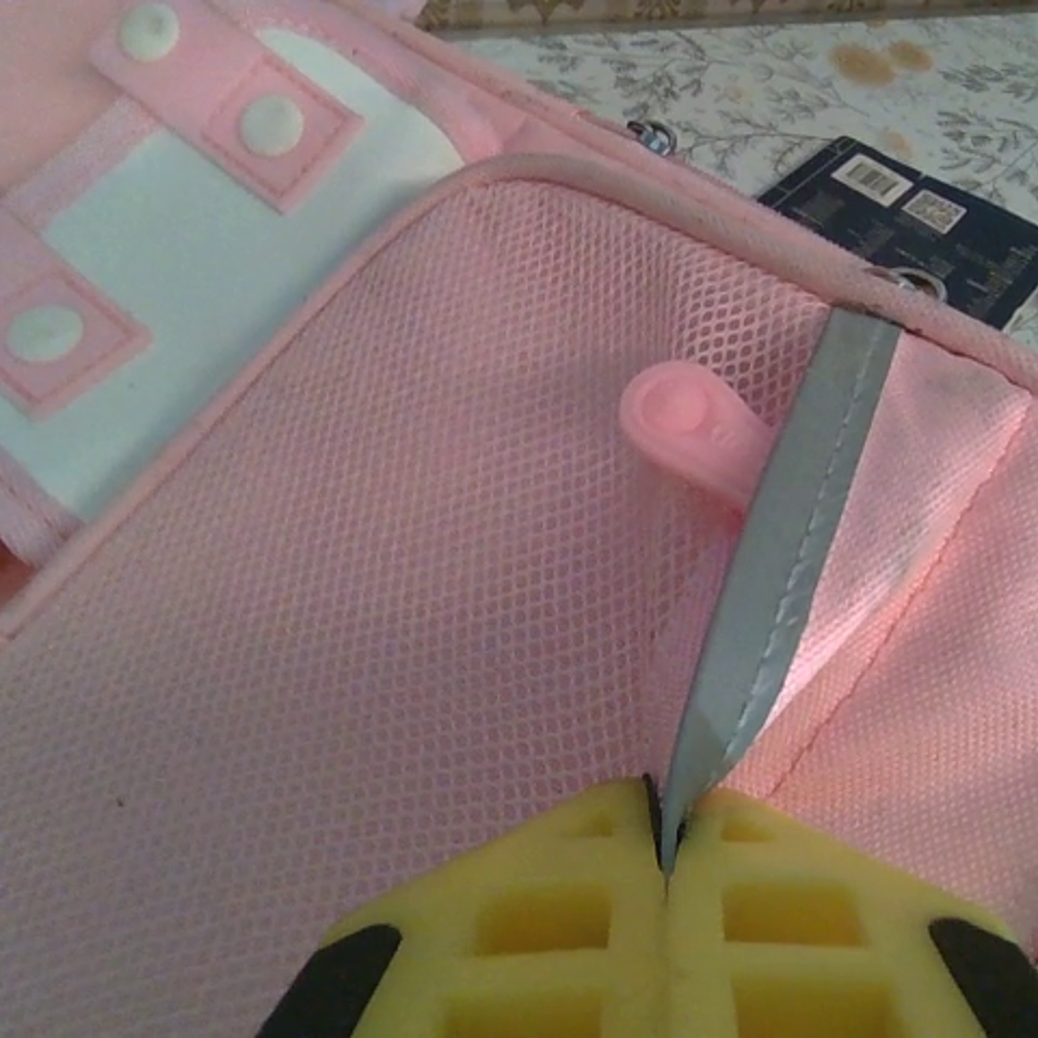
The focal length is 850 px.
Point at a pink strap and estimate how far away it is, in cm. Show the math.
Position in the image: (210, 81)
Edges: (187, 139), (260, 43)
Size in the image = sqrt((260 - 187)^2 + (139 - 43)^2) = 121 px
Actual size ≈ 2.4 cm
Depth = focal length * actual size / size in the image = 850 * 2.4 / 121 = 16.9 cm
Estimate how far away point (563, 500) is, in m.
0.128
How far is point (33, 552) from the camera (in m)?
0.136
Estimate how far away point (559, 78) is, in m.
0.426
